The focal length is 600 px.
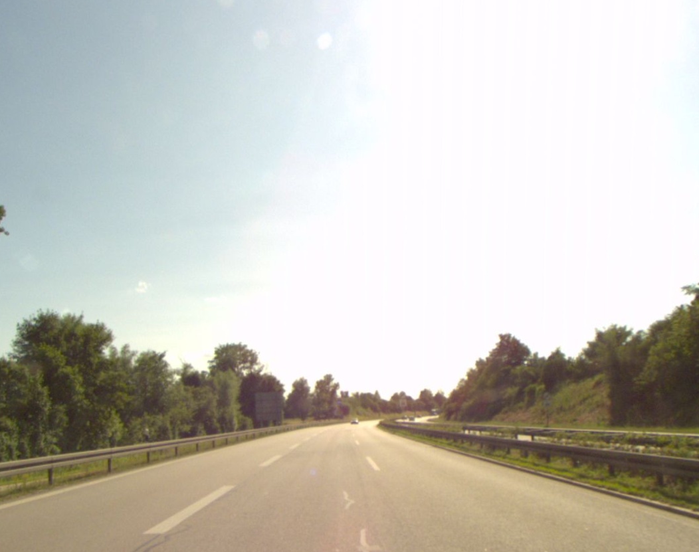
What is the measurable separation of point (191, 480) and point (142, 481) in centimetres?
135

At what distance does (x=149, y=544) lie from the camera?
24.7ft

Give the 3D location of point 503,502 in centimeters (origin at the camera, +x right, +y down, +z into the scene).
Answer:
(287, 417, 1065)

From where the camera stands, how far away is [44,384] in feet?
156

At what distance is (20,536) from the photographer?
8.21 metres

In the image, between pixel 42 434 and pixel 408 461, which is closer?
pixel 408 461

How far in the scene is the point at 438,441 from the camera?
104ft

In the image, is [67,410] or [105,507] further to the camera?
[67,410]

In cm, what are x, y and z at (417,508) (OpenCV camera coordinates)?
(120, 407, 1007)

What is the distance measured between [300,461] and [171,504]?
36.1ft

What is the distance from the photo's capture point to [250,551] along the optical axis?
23.2ft

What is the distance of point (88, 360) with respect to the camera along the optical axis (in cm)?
5248

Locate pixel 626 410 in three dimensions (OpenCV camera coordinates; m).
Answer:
(24.74, 12.12, 53.73)

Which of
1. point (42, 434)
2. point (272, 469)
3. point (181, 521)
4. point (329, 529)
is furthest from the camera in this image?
point (42, 434)

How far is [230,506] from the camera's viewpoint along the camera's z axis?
35.8 ft

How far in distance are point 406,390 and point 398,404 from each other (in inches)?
64.0

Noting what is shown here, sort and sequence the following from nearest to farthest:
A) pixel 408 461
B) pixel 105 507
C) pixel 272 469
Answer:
pixel 105 507
pixel 272 469
pixel 408 461

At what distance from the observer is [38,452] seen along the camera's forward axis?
139ft

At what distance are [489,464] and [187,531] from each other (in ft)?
42.1

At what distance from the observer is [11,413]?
4111cm

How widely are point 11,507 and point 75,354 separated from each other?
150 ft

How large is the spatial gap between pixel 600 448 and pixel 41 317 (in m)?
51.4

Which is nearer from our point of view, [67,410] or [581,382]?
[67,410]
